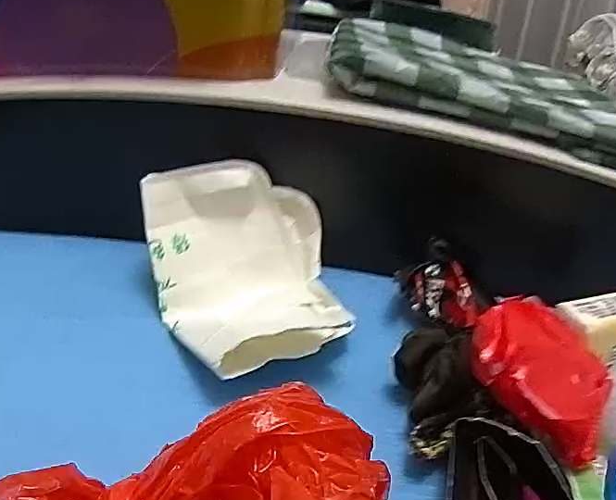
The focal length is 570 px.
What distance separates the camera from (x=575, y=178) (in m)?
0.318

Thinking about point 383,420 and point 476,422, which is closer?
point 476,422

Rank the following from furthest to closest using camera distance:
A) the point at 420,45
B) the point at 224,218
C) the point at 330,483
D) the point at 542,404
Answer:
the point at 420,45 > the point at 224,218 > the point at 542,404 > the point at 330,483

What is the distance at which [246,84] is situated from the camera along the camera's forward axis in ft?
1.132

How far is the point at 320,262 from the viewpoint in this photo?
0.355 m

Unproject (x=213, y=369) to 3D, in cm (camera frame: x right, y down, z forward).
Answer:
(-4.0, 5.0, 23.6)

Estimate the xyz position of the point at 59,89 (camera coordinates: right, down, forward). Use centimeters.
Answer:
(-14.7, -10.4, 31.6)

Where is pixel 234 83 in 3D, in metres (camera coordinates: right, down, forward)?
(-0.043, -0.104, 0.341)

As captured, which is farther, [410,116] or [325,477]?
[410,116]

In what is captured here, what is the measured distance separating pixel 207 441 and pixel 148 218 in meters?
0.198

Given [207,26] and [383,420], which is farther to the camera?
[207,26]

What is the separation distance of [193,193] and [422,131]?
13.1cm

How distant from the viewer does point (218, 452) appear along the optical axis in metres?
0.115

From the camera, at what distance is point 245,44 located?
1.115 feet

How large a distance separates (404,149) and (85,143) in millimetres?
188

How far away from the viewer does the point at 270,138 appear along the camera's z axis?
32.3cm

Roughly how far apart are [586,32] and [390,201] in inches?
64.33

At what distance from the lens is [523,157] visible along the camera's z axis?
1.032 ft

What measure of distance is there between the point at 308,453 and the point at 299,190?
9.29 inches

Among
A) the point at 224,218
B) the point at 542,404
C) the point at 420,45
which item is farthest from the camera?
the point at 420,45

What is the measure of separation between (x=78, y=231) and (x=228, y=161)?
11.8cm

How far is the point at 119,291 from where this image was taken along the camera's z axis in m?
0.307

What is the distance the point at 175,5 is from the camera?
12.68 inches
